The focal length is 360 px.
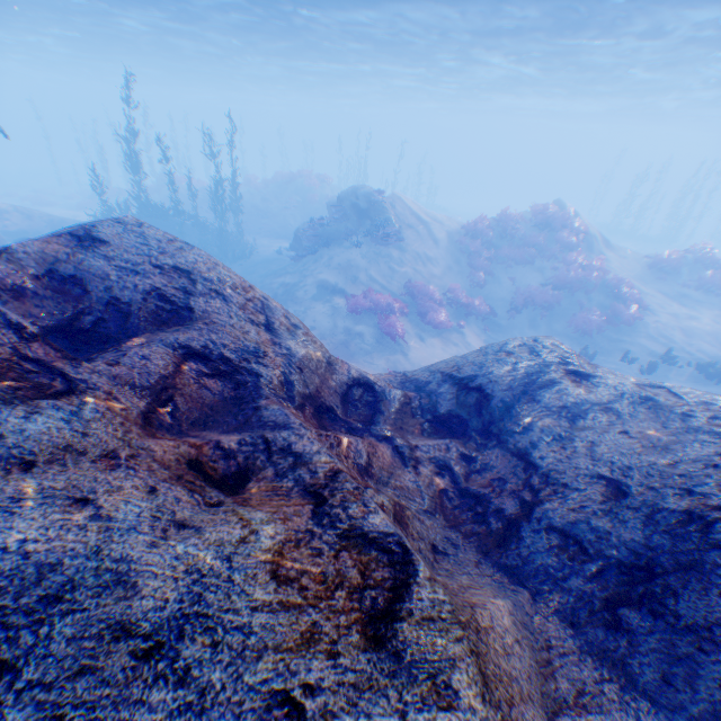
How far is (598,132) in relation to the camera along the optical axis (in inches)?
2837

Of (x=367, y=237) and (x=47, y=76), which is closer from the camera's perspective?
(x=367, y=237)

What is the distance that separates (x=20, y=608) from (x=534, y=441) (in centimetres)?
535

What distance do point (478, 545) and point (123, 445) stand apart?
3.61 metres

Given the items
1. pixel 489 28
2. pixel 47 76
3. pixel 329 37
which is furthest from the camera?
pixel 47 76

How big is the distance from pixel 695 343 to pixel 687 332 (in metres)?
0.65

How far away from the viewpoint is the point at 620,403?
595 cm

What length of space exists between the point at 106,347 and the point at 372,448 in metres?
3.13

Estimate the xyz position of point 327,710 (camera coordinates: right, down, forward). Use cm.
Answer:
(-15, 161, 166)

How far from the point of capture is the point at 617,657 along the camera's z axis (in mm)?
2863

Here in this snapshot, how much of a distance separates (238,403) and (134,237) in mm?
2671

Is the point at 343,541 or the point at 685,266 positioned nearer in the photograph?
the point at 343,541

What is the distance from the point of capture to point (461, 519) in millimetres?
4301

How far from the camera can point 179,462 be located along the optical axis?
9.39 ft

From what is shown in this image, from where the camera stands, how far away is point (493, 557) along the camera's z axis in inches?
150

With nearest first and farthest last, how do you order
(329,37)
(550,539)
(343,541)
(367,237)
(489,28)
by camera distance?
(343,541) → (550,539) → (367,237) → (489,28) → (329,37)

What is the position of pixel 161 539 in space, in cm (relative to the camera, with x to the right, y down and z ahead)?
(-117, 105, 212)

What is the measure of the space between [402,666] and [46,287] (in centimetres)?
475

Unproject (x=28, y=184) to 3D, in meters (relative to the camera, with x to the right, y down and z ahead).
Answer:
(-40.35, -21.44, 43.84)

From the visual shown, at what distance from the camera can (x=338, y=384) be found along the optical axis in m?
5.27

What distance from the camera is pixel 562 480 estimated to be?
434 cm

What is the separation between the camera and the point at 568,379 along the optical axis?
6.15 m

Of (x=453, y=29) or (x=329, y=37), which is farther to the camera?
(x=329, y=37)
